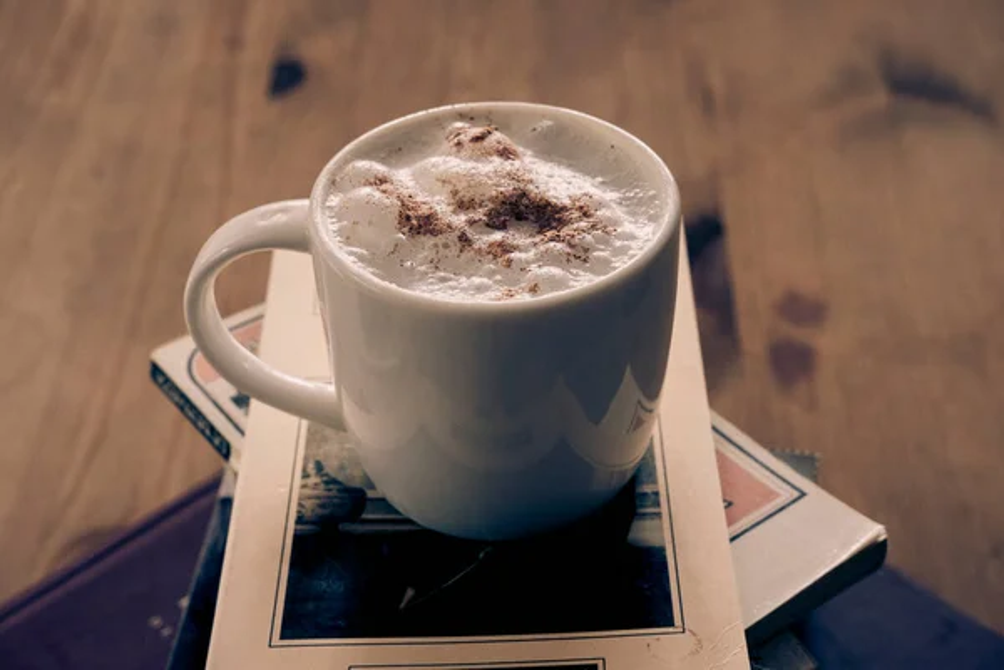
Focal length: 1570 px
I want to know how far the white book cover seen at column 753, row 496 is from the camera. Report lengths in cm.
42.6 centimeters
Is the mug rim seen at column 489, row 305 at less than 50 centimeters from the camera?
yep
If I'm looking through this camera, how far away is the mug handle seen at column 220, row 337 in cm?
39.5 centimeters
